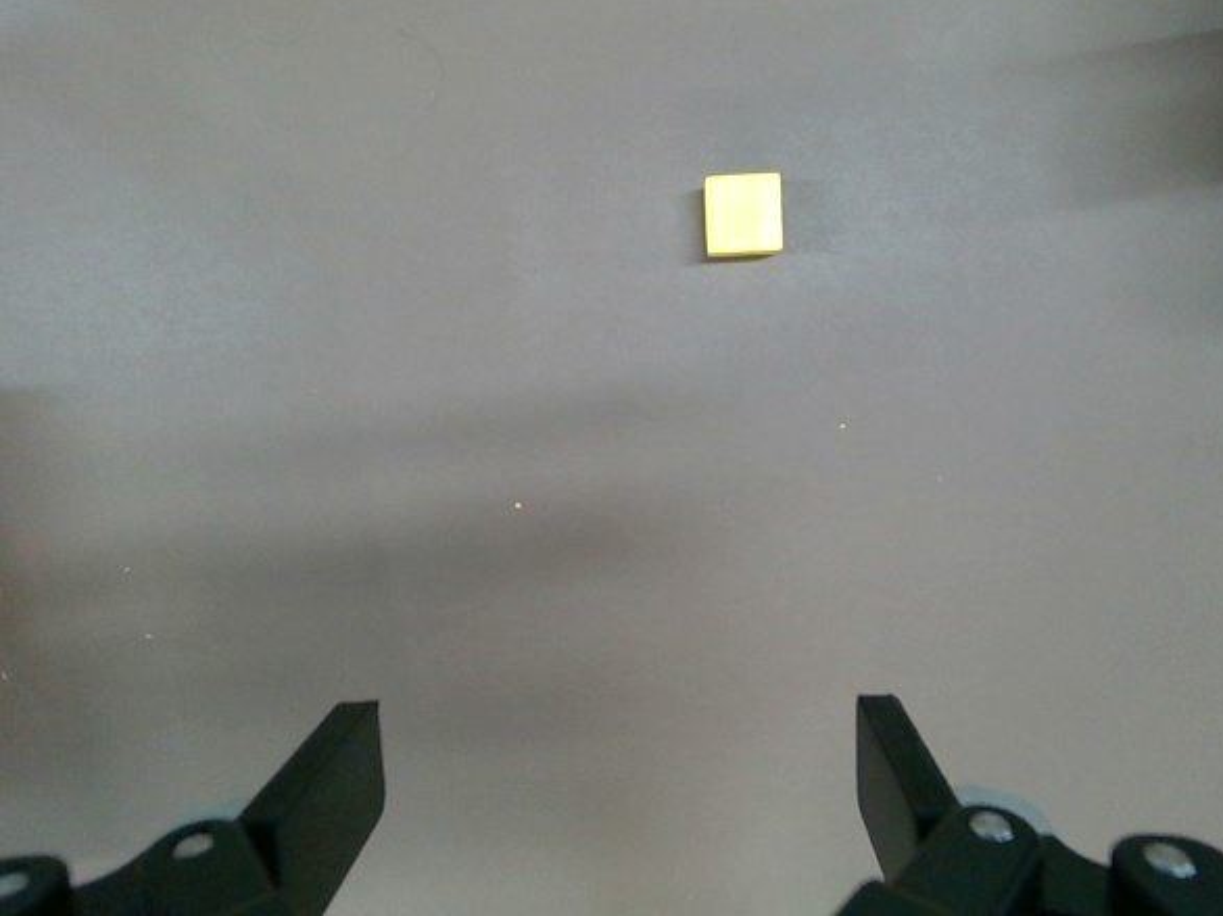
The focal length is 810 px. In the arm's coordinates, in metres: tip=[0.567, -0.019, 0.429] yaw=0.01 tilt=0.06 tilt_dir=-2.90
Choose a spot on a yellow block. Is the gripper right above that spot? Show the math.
Yellow block: pixel (744, 211)
Spot straight below the gripper: (685, 426)
Offset right in the image ≈ 0.040 m
Offset up in the image ≈ 0.144 m
Image right, in the arm's axes = (cos(yaw), sin(yaw)) = (cos(0.01), sin(0.01)) = (1.000, 0.010)
Image up, in the arm's axes = (-sin(yaw), cos(yaw)) = (-0.010, 1.000)
Move = offset right × image right + offset up × image up = 0.040 × (1.000, 0.010) + 0.144 × (-0.010, 1.000) = (0.039, 0.144) m
Target = tip + move = (0.567, -0.019) + (0.039, 0.144) = (0.606, 0.125) m
Length of the move = √(0.039² + 0.144²) = 0.149 m
Lined up (within 0.02 m)? 0.149 ≥ 0.02, so no
